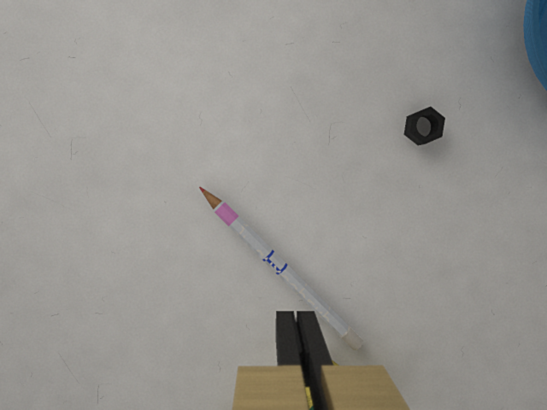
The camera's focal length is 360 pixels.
- Kindly provide the distance between the spot at [33, 8] and the nut @ [433, 121]. Use inches. Number only.
= 9.7
- Distance from the spot at [220, 135] to the spot at [160, 207] (inches)? Number only.
= 2.3
- Roughly how far is the spot at [385, 238] from the spot at [153, 275] in the actual scene (inches)? Number only.
= 5.9
